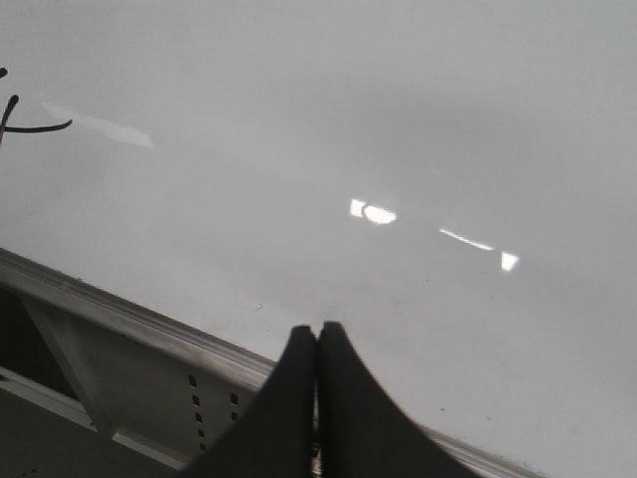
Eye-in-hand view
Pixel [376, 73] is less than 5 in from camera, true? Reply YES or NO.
NO.
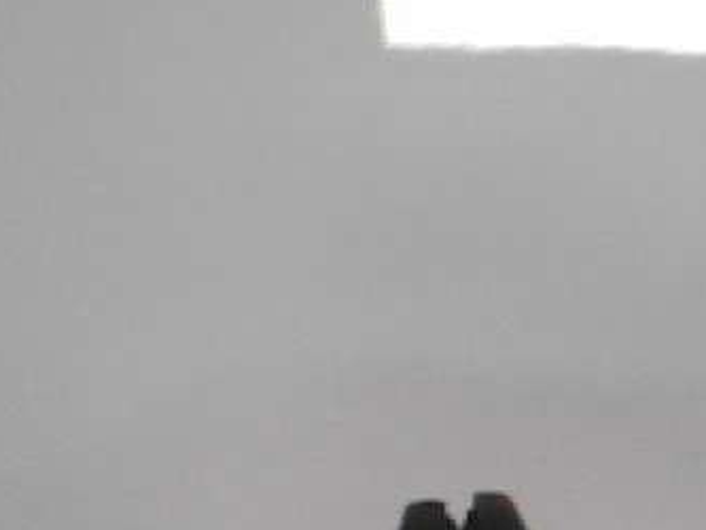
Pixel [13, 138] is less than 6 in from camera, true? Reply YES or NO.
NO.
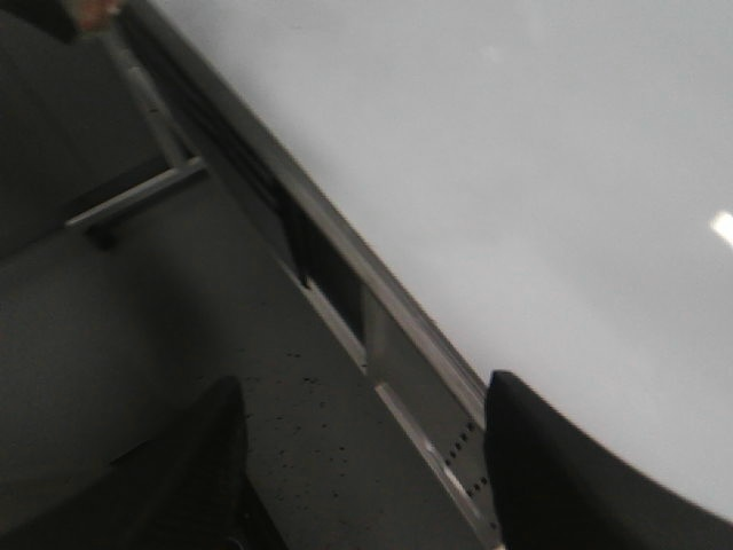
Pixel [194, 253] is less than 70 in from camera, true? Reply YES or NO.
YES.
